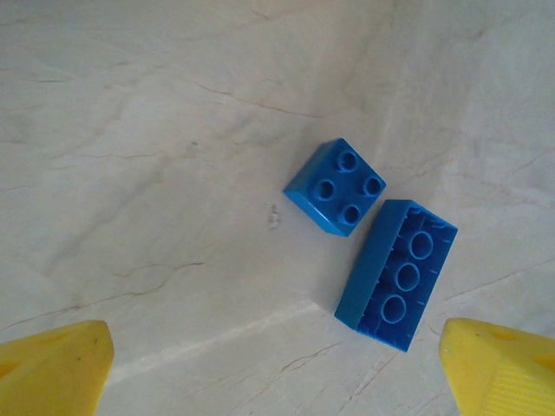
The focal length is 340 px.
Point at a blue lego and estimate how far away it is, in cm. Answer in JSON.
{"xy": [409, 242], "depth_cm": 15.4}
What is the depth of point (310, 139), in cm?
16.2
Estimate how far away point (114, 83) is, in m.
0.14
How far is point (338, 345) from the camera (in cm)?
17.1
